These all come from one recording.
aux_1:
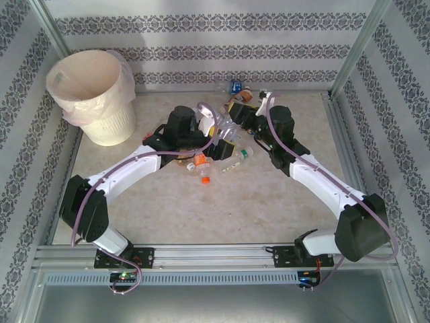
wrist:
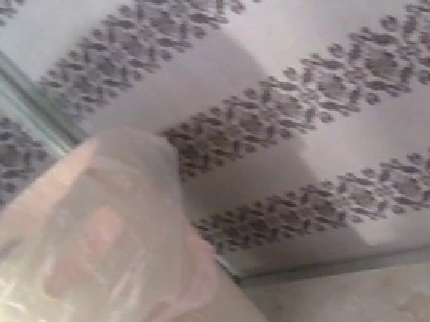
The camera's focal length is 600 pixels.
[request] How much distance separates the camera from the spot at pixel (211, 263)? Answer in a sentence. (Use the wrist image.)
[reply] The distance between the lens and the spot at pixel (211, 263) is 545 millimeters.
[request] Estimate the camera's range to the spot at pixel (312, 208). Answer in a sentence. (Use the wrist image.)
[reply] Seen from the camera, the spot at pixel (312, 208) lies at a depth of 699 millimeters.
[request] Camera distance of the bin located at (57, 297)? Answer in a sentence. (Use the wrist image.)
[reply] The z-distance from the camera to the bin located at (57, 297) is 452 millimeters.
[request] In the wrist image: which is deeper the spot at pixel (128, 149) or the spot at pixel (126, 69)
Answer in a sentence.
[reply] For the spot at pixel (128, 149) versus the spot at pixel (126, 69), the deeper object is the spot at pixel (126, 69).
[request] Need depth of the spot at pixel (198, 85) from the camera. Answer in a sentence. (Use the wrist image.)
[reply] The depth of the spot at pixel (198, 85) is 654 millimeters.
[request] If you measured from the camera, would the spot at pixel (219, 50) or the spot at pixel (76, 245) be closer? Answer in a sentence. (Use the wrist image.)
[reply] The nearer to the camera, of the spot at pixel (219, 50) and the spot at pixel (76, 245), is the spot at pixel (76, 245).
